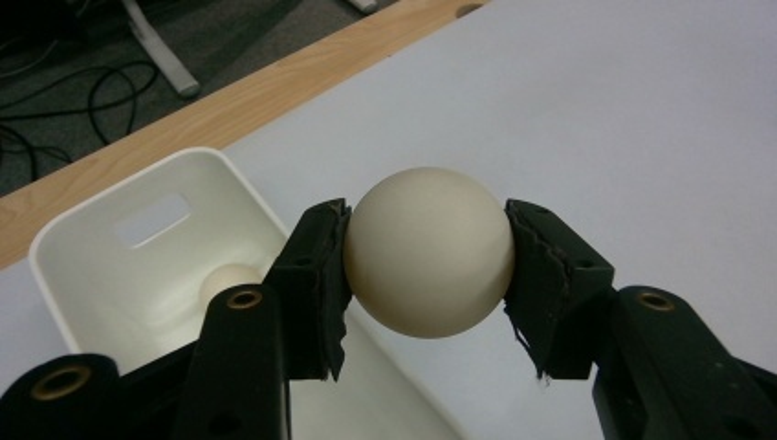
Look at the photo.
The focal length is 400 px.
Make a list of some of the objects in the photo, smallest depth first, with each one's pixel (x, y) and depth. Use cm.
- white plastic bin: [121, 272], 22.8 cm
- black cable: [61, 154], 119.5 cm

